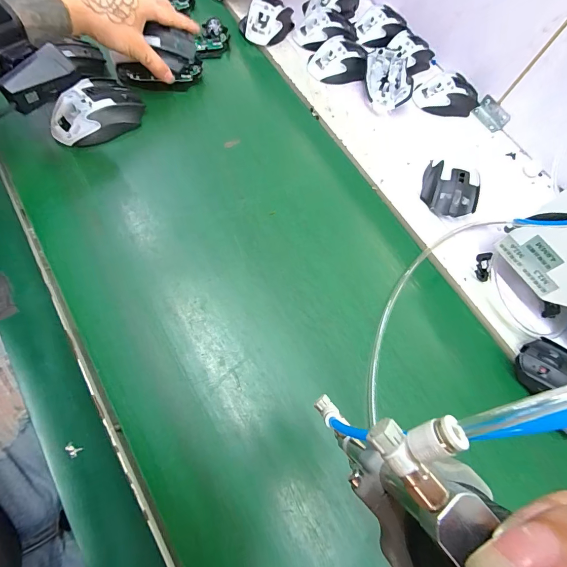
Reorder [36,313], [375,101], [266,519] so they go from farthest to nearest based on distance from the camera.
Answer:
[375,101], [36,313], [266,519]

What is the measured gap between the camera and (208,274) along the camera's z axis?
1.225 ft

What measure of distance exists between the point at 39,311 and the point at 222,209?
220 mm

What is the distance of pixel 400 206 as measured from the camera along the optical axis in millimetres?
451

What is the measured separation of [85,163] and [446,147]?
0.53 m

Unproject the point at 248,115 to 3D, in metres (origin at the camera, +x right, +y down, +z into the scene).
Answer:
(-0.051, -0.243, 0.473)

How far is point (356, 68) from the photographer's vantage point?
1.714 ft

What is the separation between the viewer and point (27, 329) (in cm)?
31.1

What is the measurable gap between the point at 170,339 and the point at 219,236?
0.14 metres

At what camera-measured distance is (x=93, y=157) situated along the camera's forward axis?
1.333 ft

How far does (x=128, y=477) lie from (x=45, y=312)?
17.6 cm

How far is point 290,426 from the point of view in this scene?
1.062 feet

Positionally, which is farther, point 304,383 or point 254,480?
point 304,383

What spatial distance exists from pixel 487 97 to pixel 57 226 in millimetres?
682

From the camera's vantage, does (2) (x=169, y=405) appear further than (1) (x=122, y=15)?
No

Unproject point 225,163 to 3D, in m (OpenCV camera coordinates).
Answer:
(-0.077, -0.160, 0.435)

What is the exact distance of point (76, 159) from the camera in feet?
1.32

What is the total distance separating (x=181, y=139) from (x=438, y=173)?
0.36 meters

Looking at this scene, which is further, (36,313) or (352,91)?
(352,91)

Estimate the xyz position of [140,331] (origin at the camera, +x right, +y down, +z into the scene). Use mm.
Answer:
(-146, 49, 332)

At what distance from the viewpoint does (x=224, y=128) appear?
1.499 feet

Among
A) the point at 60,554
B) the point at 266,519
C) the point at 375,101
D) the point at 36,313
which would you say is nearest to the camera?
the point at 266,519

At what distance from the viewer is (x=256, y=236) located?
40.2 cm
